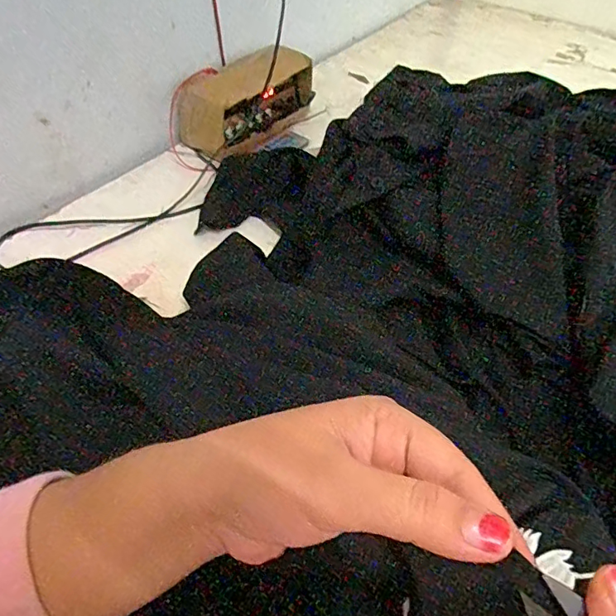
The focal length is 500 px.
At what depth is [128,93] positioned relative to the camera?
1.811ft

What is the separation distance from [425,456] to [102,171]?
523 millimetres

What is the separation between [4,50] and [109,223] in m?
0.17

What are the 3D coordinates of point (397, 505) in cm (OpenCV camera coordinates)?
(2.7, 6.1, 15.3)

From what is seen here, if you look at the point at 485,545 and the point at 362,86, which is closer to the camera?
the point at 485,545

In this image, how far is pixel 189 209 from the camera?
0.54 m

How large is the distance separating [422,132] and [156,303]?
308mm

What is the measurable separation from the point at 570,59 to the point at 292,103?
0.55 m

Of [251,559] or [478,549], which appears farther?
[251,559]

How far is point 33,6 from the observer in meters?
0.42

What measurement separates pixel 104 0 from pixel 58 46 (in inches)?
2.71

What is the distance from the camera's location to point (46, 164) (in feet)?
1.69

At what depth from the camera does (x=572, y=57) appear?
879mm

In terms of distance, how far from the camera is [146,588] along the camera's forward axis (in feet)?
0.75

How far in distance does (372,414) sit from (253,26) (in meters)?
0.63

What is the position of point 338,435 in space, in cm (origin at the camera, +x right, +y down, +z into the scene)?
(1.1, 4.7, 18.3)

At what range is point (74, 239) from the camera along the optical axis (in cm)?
50.5

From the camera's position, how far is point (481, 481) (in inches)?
6.79

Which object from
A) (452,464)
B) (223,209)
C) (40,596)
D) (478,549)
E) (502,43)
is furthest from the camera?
(502,43)

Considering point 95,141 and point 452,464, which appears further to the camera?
point 95,141

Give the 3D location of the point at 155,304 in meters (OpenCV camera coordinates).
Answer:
(-0.140, -0.003, 0.458)

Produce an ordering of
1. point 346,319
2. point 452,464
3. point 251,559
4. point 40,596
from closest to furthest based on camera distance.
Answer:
point 452,464
point 251,559
point 40,596
point 346,319

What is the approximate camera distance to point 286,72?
0.62m
